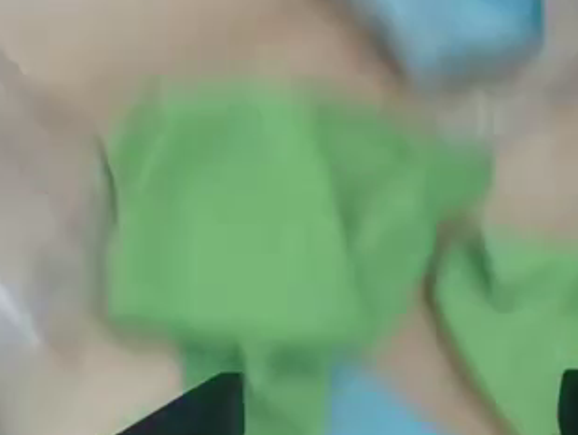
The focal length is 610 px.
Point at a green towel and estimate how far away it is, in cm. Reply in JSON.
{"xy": [286, 196], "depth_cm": 32.5}
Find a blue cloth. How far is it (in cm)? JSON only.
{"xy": [448, 4], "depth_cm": 40.9}
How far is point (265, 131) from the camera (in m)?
0.330
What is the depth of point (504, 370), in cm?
37.0
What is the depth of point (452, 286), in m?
0.374
